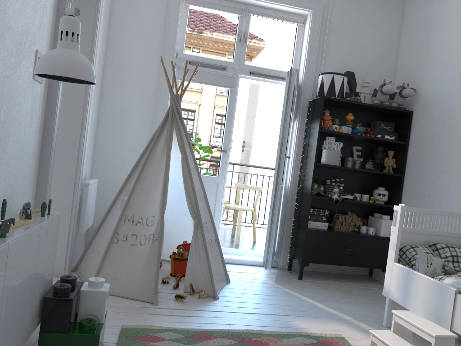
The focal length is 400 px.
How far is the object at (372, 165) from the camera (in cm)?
386.2
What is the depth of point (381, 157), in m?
3.895
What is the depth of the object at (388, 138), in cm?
380.2
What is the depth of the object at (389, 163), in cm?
388.9
